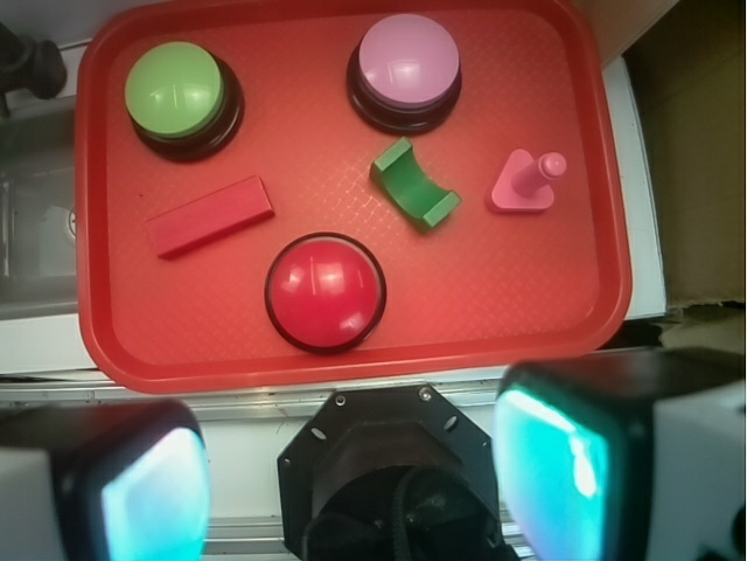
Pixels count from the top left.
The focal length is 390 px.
### If the robot picked up the red button at (326, 290), which horizontal direction would it need to carry it to reach the pale green-domed button at (179, 94)?
Left

### To put the red block at (210, 214) where the pink-domed button at (405, 69) is, should it go right or left in the photo?
Right

### To bring the pink bolt at (528, 182) to the green arch block at (414, 182), should the robot move it toward the left or the right side of the image?
Left

### With the gripper camera view in mind, would the red block at (210, 214) be wider than 0.5 inches? (yes/no)
Yes

### which direction does the red-orange tray at (514, 303) have to move sideways to be centered in the pic?
Left

### If someone slid the pale green-domed button at (179, 94) over to the pink bolt at (528, 182), would it travel up or down in the frame?
Down

### The red button at (326, 290) stays where it is. Does the pink bolt at (528, 182) need to move up or down in the image to get there?
Down

